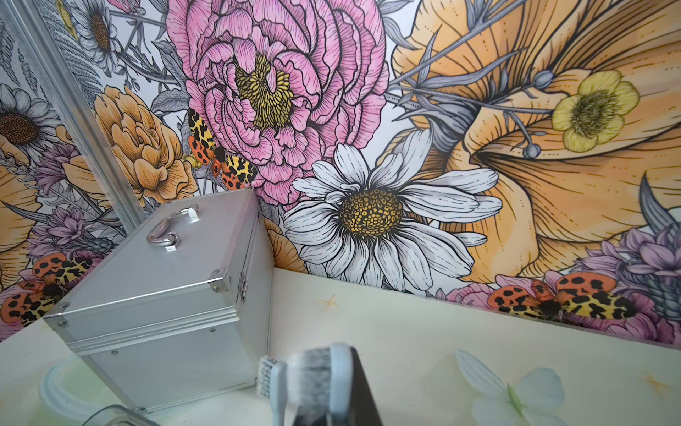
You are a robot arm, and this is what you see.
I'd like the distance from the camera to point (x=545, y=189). ~271 mm
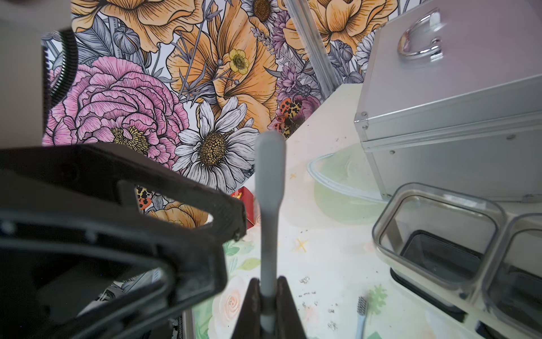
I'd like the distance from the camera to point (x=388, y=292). ~245 mm
